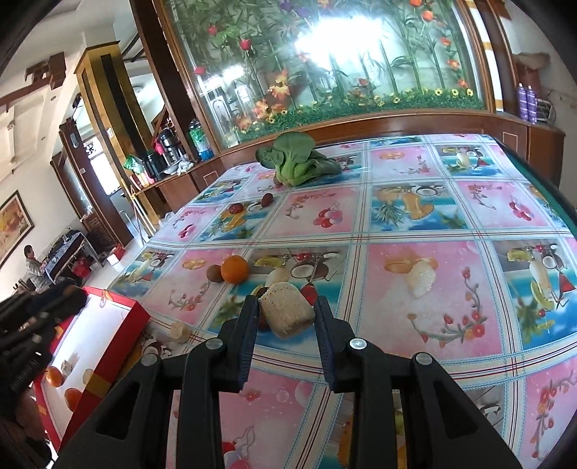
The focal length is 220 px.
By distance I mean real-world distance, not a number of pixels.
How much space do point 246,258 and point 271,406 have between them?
7.28 inches

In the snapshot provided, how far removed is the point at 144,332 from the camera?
223mm

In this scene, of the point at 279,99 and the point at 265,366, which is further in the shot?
the point at 279,99

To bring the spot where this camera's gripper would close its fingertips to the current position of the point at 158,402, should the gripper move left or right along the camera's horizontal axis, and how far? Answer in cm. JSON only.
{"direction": "left", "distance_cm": 4.3}

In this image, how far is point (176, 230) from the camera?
431mm

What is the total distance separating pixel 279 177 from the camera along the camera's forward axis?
1.326ft

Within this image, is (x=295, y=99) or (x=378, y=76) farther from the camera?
(x=295, y=99)

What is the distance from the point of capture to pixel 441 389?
48mm

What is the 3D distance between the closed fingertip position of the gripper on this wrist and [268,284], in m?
0.101

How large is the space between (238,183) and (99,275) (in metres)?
3.342

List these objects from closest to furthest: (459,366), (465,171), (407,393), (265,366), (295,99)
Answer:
(407,393) → (459,366) → (265,366) → (465,171) → (295,99)

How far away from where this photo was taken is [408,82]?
82.0 cm

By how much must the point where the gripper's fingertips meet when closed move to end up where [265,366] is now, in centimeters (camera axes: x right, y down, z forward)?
(-1.7, 5.9, 2.6)

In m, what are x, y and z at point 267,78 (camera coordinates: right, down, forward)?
(-0.107, -0.961, 1.023)

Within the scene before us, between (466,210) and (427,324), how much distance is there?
171 millimetres

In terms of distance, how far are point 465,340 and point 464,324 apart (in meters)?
0.014

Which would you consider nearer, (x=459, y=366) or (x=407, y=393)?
(x=407, y=393)

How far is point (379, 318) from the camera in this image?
0.156 metres

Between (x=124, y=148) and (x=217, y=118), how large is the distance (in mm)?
1049

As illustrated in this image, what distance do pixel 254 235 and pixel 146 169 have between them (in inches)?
65.39

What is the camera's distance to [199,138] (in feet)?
4.245

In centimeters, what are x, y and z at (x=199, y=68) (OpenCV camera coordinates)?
(-57.0, -116.0, 104.6)

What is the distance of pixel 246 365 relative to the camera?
76 mm

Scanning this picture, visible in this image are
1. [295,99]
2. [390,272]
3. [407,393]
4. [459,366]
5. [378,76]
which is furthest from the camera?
[295,99]

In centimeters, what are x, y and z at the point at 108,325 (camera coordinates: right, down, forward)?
(-26.5, 12.1, 23.6)

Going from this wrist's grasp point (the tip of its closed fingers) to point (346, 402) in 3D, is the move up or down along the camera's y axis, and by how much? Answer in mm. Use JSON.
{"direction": "down", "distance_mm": 67}

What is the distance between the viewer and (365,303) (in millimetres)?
172
